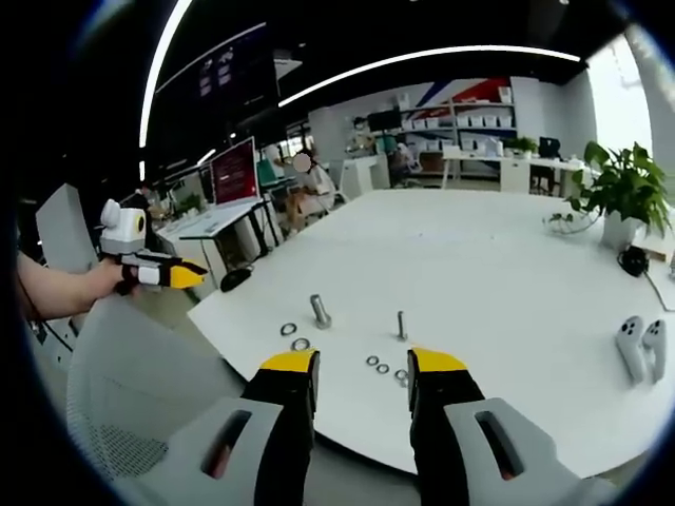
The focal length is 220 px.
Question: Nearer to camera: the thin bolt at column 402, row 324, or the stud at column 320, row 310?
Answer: The thin bolt

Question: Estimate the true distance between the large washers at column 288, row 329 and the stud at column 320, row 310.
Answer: Approx. 9.0 centimetres

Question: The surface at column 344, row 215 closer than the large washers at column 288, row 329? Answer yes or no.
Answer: No

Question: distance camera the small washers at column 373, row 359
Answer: Approx. 31.9 centimetres

